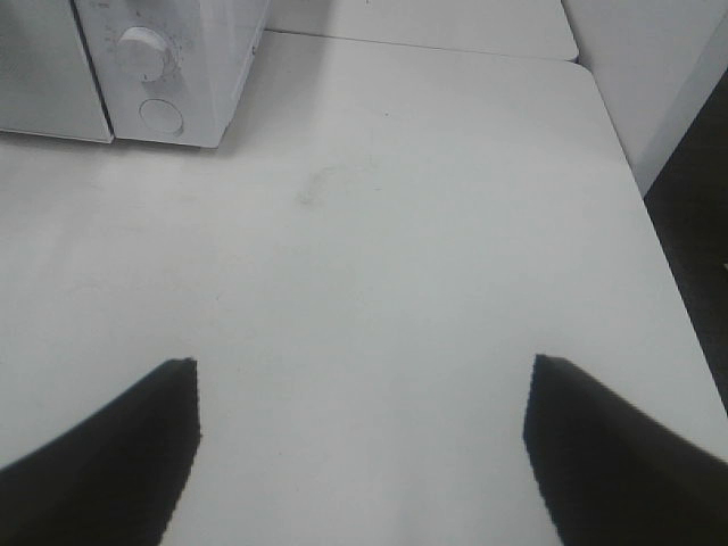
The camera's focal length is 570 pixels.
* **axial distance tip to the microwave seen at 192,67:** 36.3 cm
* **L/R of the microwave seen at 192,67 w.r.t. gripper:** left
